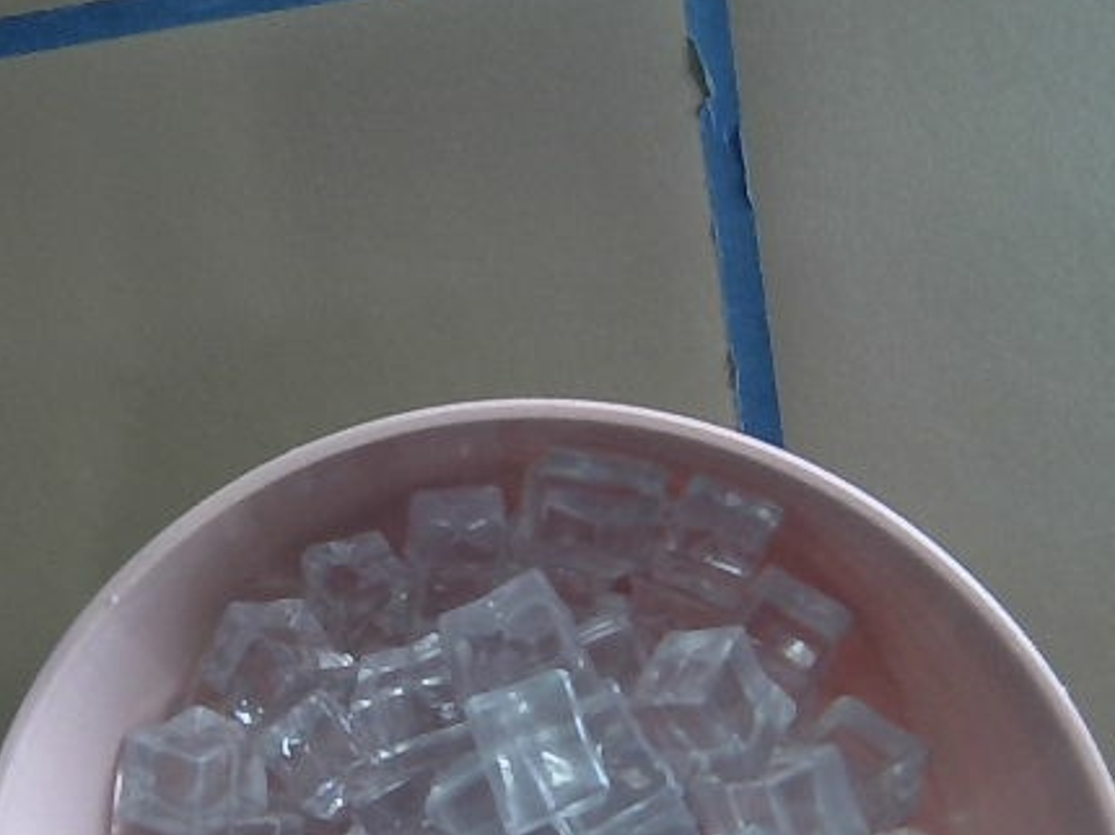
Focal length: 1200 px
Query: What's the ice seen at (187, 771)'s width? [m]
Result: 0.031 m wide.
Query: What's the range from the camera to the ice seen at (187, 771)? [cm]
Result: Maybe 25.0 cm.
